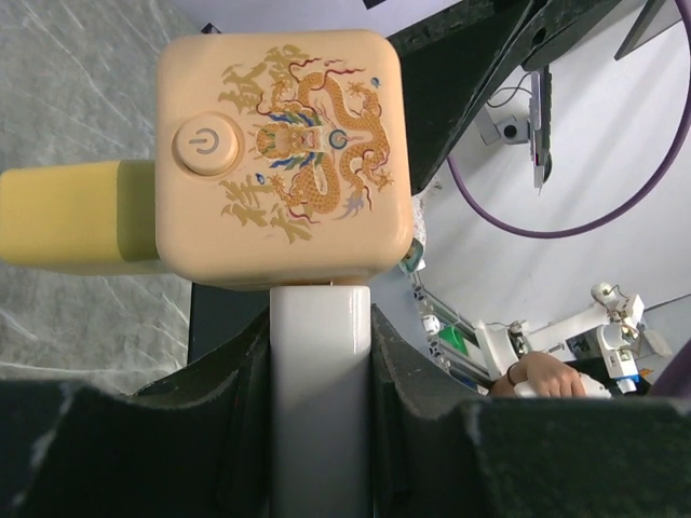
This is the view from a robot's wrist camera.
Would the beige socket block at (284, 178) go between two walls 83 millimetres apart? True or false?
True.
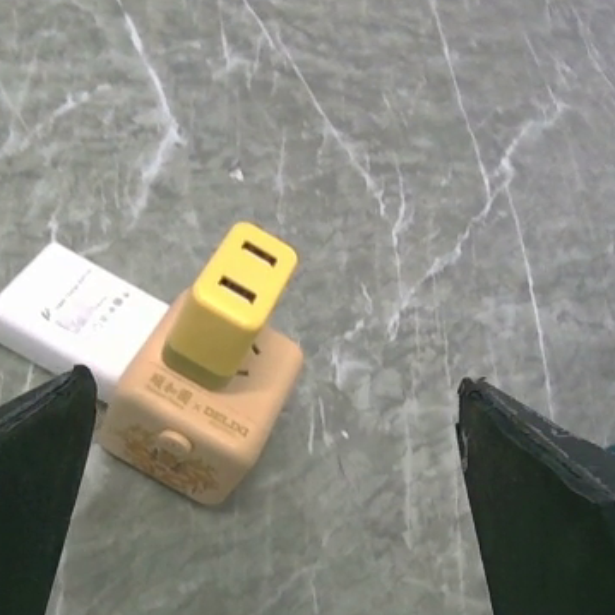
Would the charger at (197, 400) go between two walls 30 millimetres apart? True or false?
False.
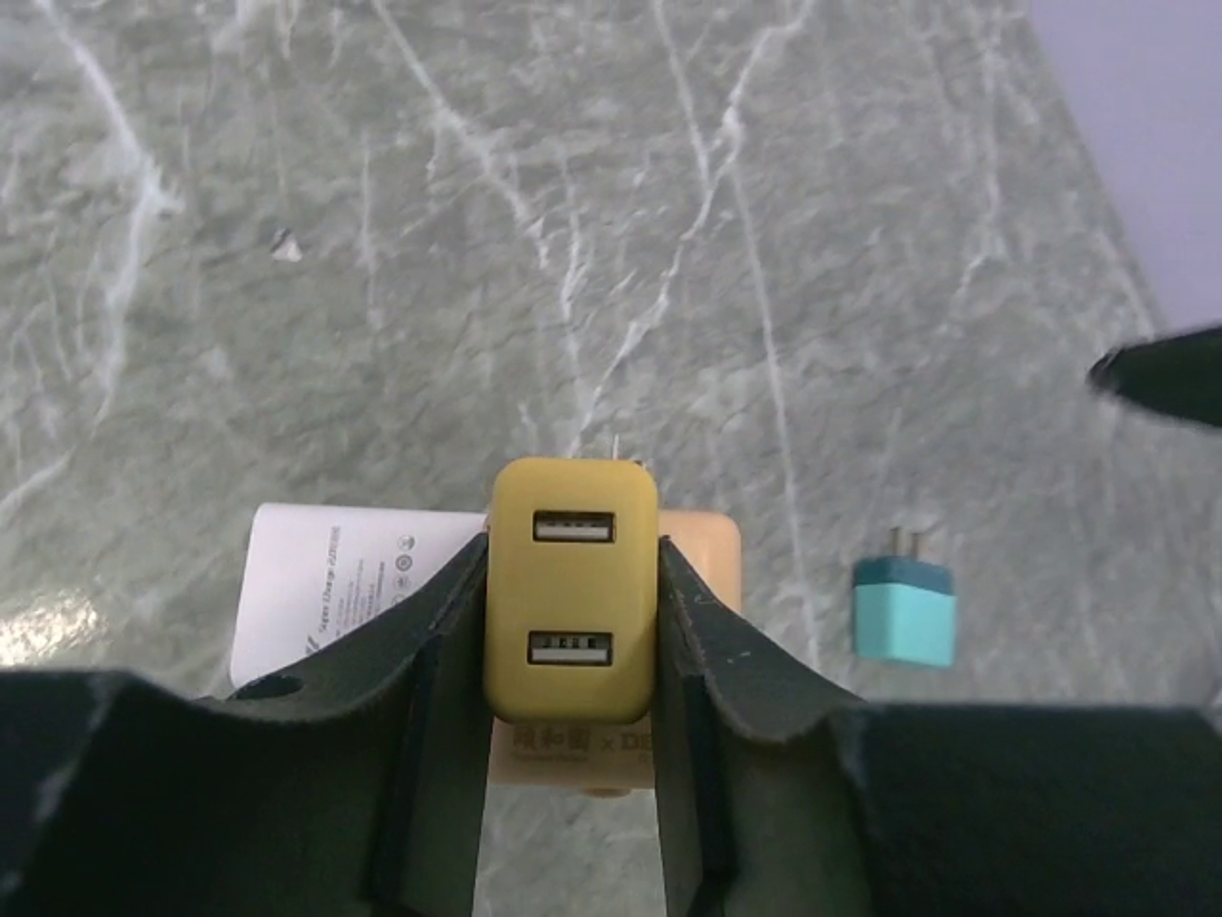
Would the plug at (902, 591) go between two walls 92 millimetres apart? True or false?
True.
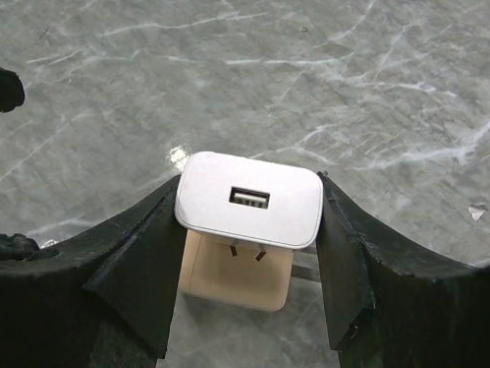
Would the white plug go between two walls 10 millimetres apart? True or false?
False.
